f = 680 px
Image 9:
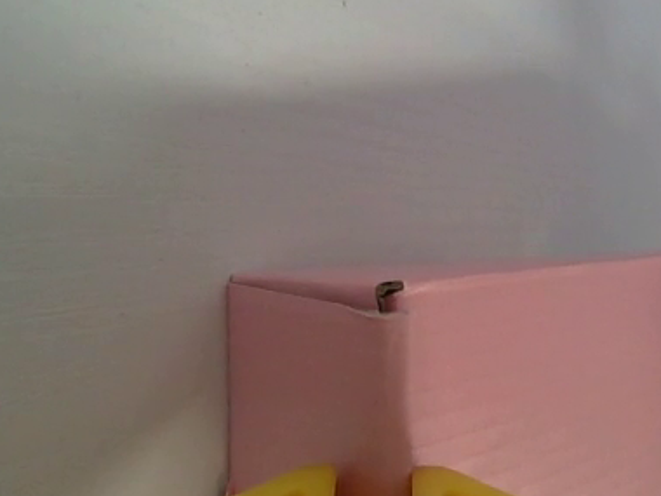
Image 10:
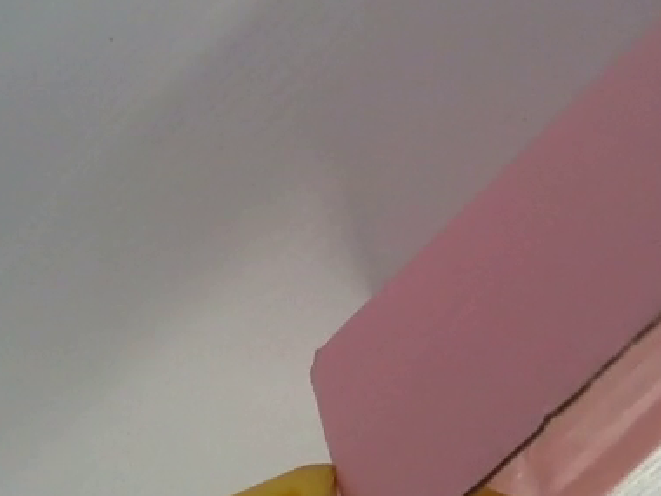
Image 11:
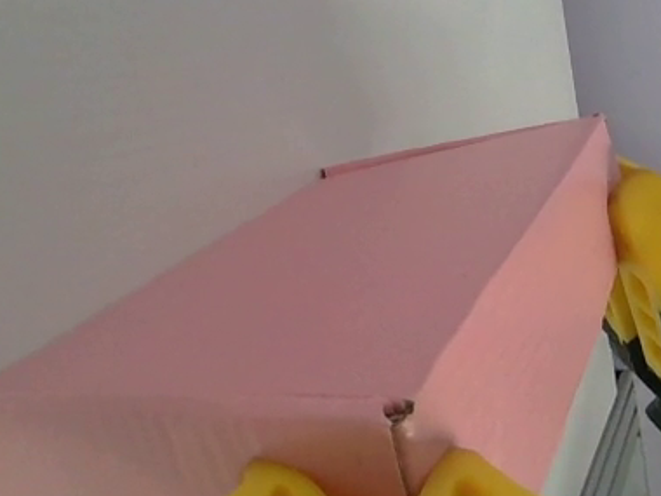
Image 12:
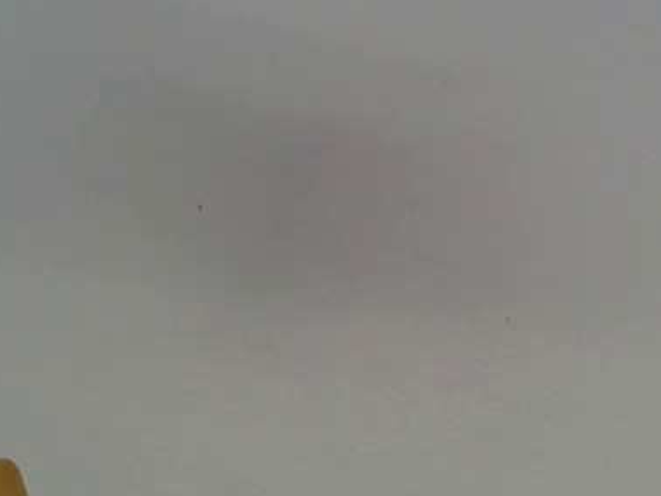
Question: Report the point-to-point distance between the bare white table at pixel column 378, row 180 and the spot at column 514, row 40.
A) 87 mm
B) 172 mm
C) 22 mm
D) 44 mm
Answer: A

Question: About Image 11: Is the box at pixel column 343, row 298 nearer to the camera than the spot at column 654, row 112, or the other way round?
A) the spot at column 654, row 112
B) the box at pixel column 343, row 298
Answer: B

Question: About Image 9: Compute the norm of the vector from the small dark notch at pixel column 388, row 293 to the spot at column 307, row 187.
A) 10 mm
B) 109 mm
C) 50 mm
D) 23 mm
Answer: C

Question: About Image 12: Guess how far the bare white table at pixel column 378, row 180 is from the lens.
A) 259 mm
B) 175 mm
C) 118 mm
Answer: A

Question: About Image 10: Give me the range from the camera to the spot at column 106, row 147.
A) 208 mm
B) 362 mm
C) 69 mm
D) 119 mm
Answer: A

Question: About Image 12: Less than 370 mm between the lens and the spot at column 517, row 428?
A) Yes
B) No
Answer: A

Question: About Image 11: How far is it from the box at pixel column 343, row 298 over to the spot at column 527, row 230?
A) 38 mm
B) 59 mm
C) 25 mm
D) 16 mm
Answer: A

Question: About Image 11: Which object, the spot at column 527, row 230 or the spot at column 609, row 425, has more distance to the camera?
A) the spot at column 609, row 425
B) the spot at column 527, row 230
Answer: A

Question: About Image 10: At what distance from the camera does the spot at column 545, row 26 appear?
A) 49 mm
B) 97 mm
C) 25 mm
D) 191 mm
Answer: D

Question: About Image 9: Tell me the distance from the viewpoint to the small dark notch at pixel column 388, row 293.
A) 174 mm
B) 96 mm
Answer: B

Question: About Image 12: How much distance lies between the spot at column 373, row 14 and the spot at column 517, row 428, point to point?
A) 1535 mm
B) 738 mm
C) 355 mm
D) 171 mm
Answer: D

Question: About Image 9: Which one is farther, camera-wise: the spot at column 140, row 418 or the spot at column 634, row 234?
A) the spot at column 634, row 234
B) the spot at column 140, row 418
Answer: A

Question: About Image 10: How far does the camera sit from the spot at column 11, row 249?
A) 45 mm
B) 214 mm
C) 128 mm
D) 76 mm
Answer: B

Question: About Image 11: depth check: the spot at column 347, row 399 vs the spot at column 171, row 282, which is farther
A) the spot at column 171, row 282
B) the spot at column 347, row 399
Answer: A

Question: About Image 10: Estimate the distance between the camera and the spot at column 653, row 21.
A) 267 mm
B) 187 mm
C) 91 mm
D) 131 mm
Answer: B

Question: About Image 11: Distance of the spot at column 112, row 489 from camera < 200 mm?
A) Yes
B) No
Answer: A

